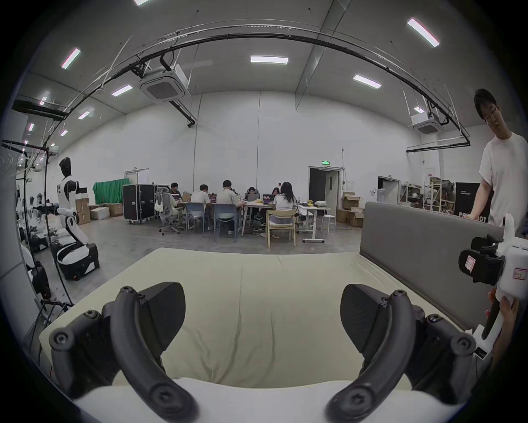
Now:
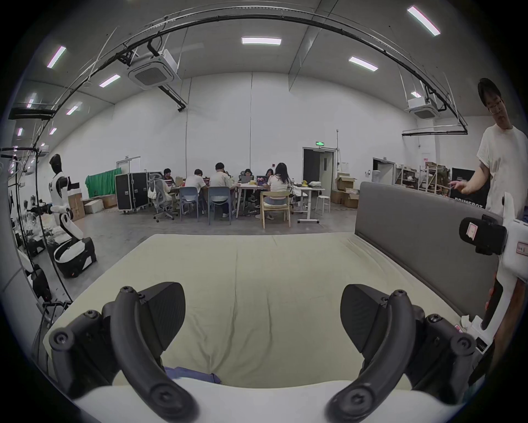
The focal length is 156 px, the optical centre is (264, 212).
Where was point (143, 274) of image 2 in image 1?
[147, 285]
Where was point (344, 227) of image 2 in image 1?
[349, 247]
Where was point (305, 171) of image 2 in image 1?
[311, 190]
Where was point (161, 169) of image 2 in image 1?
[169, 183]
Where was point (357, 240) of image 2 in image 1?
[362, 260]
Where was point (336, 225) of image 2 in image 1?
[341, 245]
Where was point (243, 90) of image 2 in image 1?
[251, 108]
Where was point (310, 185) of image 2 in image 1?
[315, 204]
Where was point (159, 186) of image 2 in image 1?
[166, 199]
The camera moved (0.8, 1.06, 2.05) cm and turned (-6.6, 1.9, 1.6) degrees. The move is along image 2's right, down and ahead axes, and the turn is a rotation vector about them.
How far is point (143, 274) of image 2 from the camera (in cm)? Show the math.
Match in image 1: (147, 285)
Lens distortion: too large to triangulate
Depth: about 70.1 cm
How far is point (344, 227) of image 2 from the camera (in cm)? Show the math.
Match in image 1: (349, 247)
Lens distortion: too large to triangulate
Depth: about 296.8 cm
